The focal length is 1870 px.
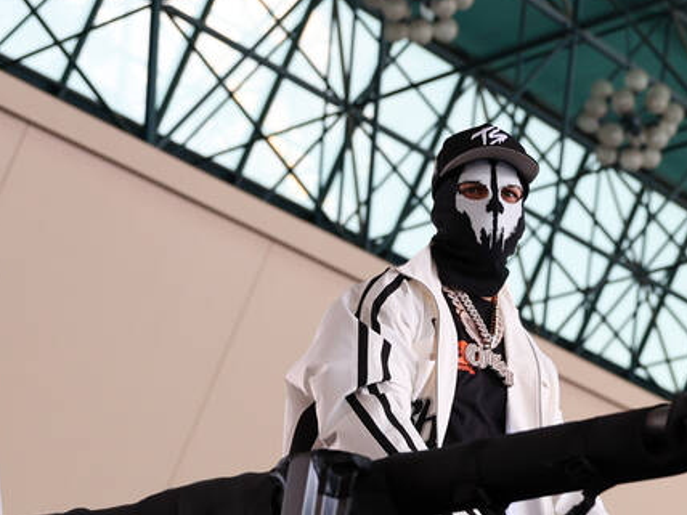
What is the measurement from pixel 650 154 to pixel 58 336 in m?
5.20

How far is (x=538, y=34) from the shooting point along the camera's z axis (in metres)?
21.5

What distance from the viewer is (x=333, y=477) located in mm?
2573

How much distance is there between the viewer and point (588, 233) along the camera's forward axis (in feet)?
84.0

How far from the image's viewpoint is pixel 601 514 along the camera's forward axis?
372cm

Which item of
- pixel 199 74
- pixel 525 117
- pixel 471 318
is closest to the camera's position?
pixel 471 318

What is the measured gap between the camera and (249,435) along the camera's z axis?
1488cm

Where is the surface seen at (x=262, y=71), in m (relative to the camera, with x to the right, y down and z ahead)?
(-0.85, -1.95, 19.71)

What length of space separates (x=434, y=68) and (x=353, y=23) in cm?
164

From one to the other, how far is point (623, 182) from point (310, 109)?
657cm

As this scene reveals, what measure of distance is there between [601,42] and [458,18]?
161cm

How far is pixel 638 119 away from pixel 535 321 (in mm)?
9058

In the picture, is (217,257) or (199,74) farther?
(199,74)

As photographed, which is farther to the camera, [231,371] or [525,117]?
[525,117]

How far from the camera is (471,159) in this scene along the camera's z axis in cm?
402

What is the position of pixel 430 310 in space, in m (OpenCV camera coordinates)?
(0.18, 0.11, 3.86)

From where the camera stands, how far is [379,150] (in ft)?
72.3

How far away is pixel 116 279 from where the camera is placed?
534 inches

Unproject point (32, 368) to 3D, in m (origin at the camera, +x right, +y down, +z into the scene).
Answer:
(-2.22, 0.79, 13.38)

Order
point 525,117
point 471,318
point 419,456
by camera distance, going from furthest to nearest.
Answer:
1. point 525,117
2. point 471,318
3. point 419,456

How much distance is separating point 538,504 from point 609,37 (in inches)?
735

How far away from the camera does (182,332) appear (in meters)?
14.1

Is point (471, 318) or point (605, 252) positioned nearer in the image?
point (471, 318)
